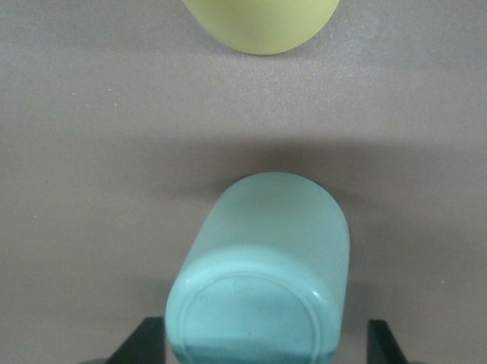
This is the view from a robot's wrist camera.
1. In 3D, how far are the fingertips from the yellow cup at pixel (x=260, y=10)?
12.9 cm
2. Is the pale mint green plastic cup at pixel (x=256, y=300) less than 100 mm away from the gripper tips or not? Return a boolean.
true
